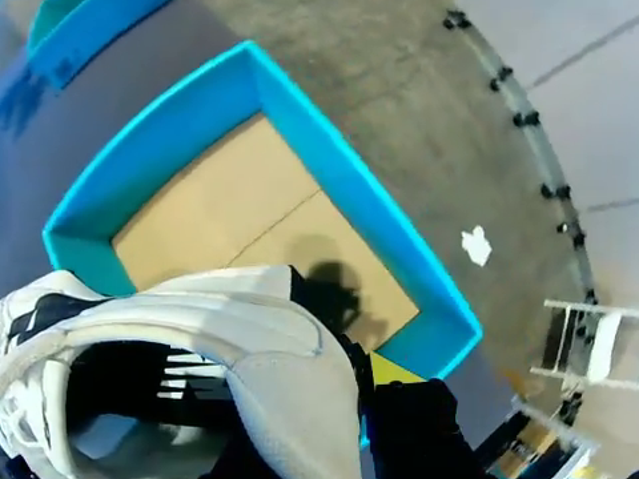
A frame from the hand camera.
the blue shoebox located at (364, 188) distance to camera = 240 mm
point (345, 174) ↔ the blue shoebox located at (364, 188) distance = 27 mm
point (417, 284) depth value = 288 mm
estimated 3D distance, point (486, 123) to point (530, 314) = 1121 mm
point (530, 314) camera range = 1217 mm
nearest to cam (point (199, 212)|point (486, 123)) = Point (199, 212)
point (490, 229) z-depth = 1216 mm
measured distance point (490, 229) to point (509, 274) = 271 mm
